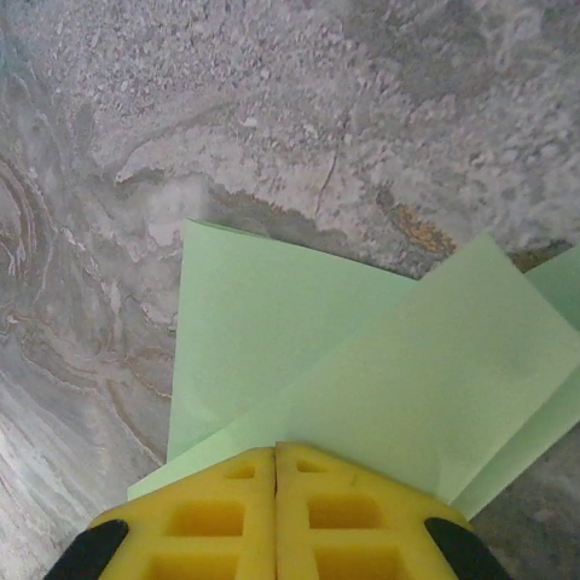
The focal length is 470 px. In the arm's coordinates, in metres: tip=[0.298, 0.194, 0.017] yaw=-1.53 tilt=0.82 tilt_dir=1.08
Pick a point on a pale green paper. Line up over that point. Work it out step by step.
Pale green paper: pixel (417, 399)
Spot straight below the gripper: (288, 463)
Error right in the picture ≈ 0.030 m
Error up in the picture ≈ 0.020 m
Picture right, in the arm's axes = (cos(yaw), sin(yaw)) = (cos(-1.53), sin(-1.53)) = (0.041, -0.999)
Picture up, in the arm's axes = (-sin(yaw), cos(yaw)) = (0.999, 0.041)
Move = error right · picture right + error up · picture up = 0.030 · (0.041, -0.999) + 0.020 · (0.999, 0.041) = (0.021, -0.029) m
Target = tip + move = (0.298, 0.194) + (0.021, -0.029) = (0.319, 0.165) m
Distance to move = √(0.021² + (-0.029)²) = 0.036 m
Lined up before the move (within 0.02 m)? 0.036 ≥ 0.02, so no
